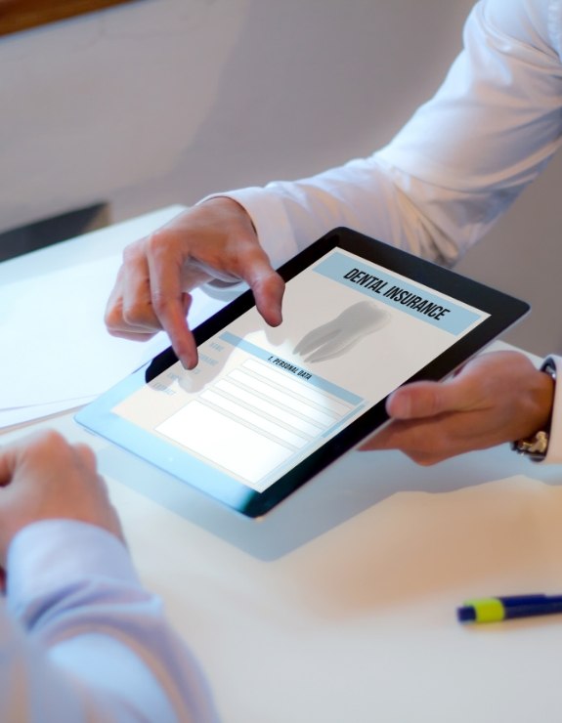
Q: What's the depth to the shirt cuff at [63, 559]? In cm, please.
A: about 87.1 cm
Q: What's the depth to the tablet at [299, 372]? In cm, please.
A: about 107.2 cm
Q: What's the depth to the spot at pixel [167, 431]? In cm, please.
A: about 104.7 cm
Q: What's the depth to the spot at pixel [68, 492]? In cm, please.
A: about 92.8 cm
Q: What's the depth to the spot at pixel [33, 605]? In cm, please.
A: about 85.8 cm
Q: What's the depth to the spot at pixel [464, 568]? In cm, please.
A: about 102.8 cm
